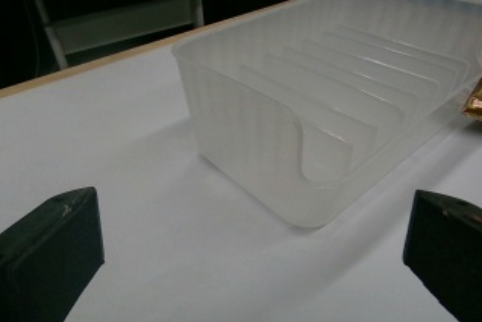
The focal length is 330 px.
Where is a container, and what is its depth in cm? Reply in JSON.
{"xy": [293, 135], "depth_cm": 16.9}
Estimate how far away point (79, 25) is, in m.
1.499
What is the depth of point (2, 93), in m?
0.397
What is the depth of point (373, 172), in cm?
22.6
